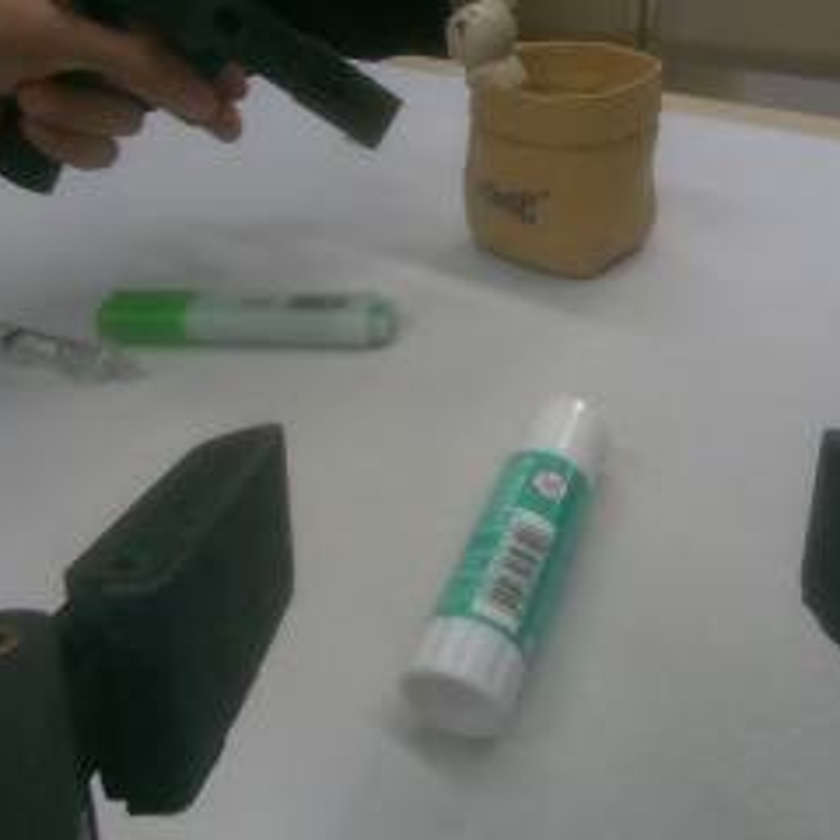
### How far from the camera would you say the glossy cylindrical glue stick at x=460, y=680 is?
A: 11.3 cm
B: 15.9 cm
B

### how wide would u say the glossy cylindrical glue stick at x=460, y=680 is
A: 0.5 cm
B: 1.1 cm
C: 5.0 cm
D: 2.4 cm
D

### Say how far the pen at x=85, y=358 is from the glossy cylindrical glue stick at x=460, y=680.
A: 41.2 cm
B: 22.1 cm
B

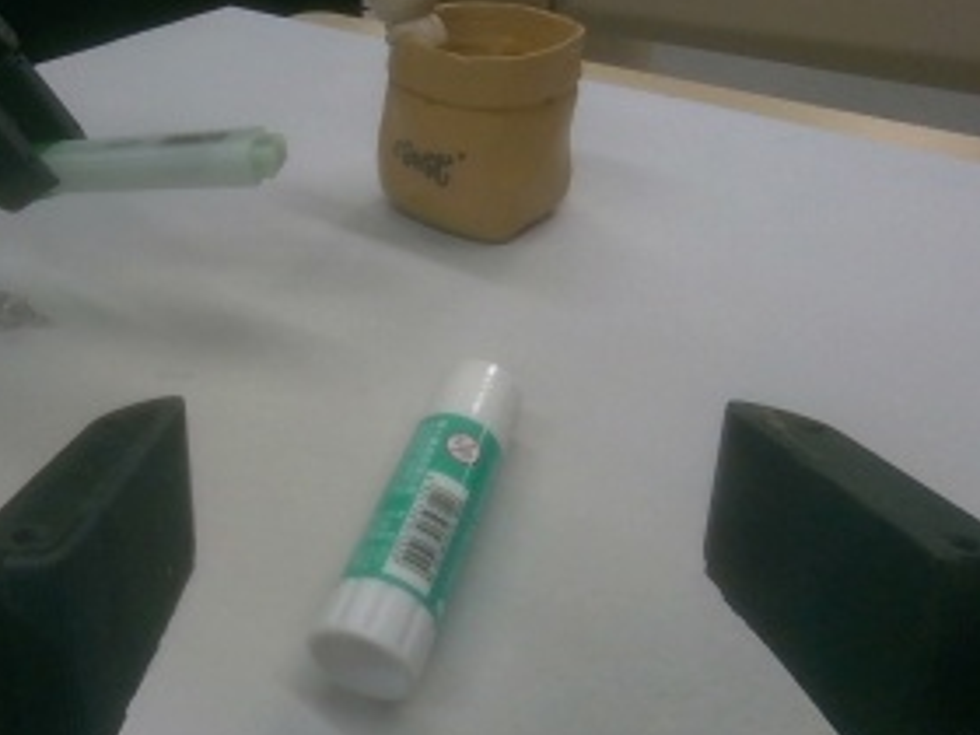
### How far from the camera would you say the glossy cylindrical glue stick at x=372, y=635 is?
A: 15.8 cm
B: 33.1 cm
A

